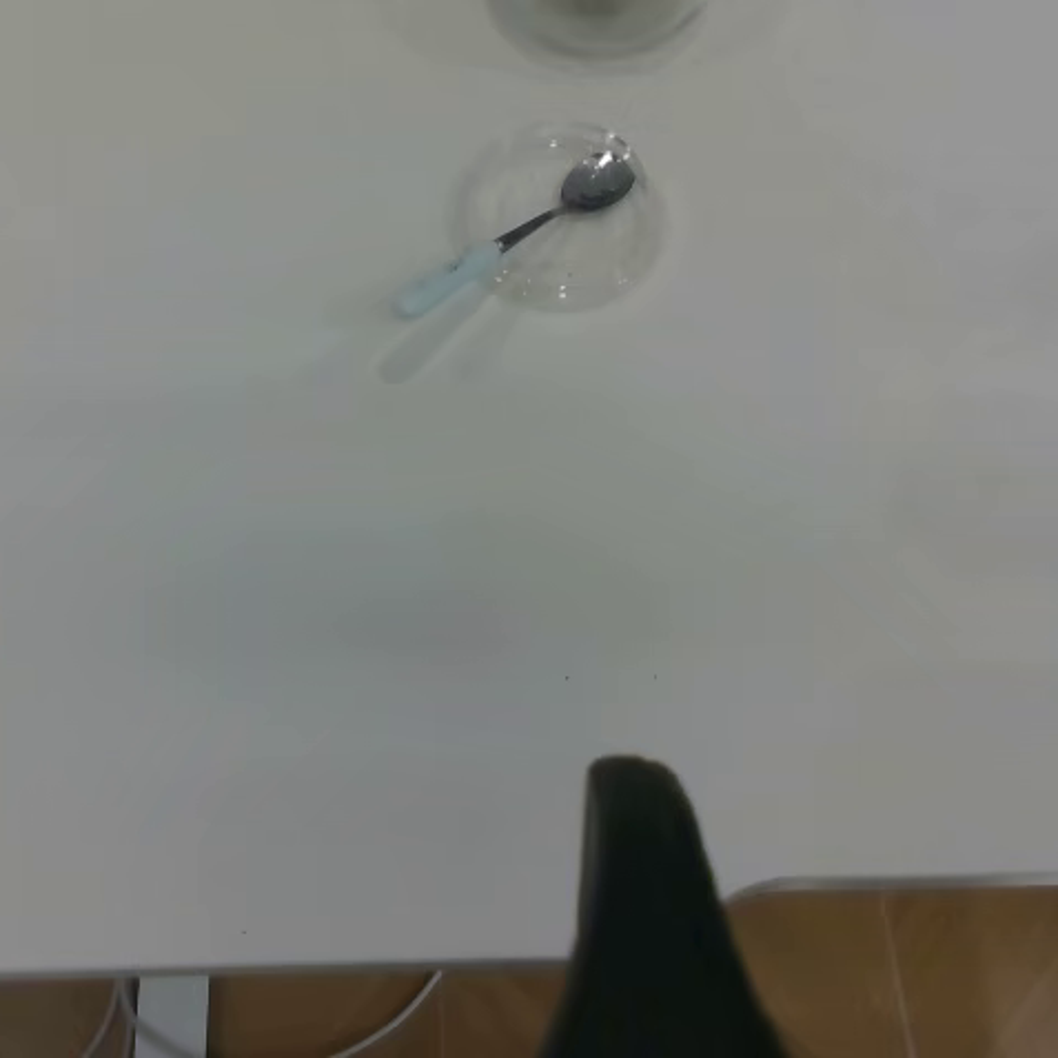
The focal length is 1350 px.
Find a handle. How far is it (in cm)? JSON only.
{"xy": [480, 260], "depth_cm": 56.2}
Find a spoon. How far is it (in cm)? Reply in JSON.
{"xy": [597, 182], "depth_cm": 57.7}
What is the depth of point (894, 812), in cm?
46.6
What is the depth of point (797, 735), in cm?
47.8
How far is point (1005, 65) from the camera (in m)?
0.607
